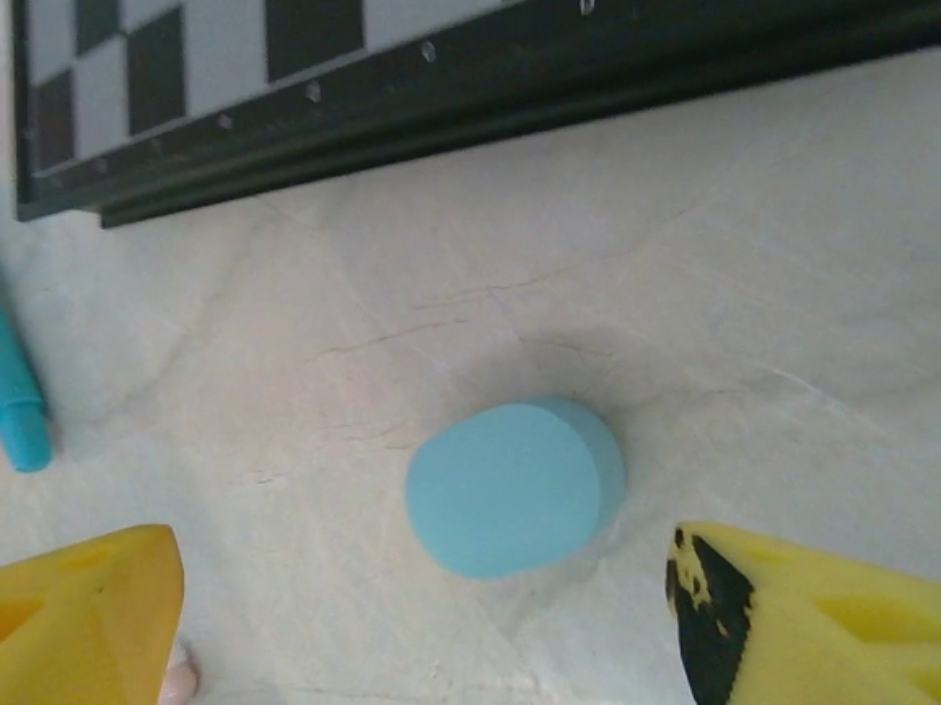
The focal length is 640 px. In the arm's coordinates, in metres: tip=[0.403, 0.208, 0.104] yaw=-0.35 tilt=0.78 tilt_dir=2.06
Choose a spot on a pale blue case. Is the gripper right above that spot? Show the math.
Pale blue case: at (515, 486)
Going straight down, the gripper lands at: (595, 475)
Offset right in the picture ≈ -0.021 m
Offset up in the picture ≈ -0.004 m
Picture right, in the arm's axes = (cos(yaw), sin(yaw)) = (cos(-0.35), sin(-0.35)) = (0.939, -0.343)
Picture up, in the arm's axes = (-sin(yaw), cos(yaw)) = (0.343, 0.939)
Move = offset right × picture right + offset up × picture up = -0.021 × (0.939, -0.343) + (-0.004) × (0.343, 0.939) = (-0.021, 0.003) m
Goal = tip + move = (0.403, 0.208) + (-0.021, 0.003) = (0.382, 0.211) m
Length of the move = √((-0.021)² + 0.003²) = 0.021 m
Lined up (within 0.02 m)? 0.021 ≥ 0.02, so no
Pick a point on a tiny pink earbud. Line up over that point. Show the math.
Tiny pink earbud: at (179, 678)
Going straight down, the gripper lands at: (595, 475)
Offset right in the picture ≈ -0.202 m
Offset up in the picture ≈ -0.118 m
Picture right, in the arm's axes = (cos(yaw), sin(yaw)) = (cos(-0.35), sin(-0.35)) = (0.939, -0.343)
Picture up, in the arm's axes = (-sin(yaw), cos(yaw)) = (0.343, 0.939)
Move = offset right × picture right + offset up × picture up = -0.202 × (0.939, -0.343) + (-0.118) × (0.343, 0.939) = (-0.230, -0.042) m
Goal = tip + move = (0.403, 0.208) + (-0.230, -0.042) = (0.173, 0.166) m
Length of the move = √((-0.230)² + (-0.042)²) = 0.234 m
Already lined up (within 0.02 m)? 0.234 ≥ 0.02, so no
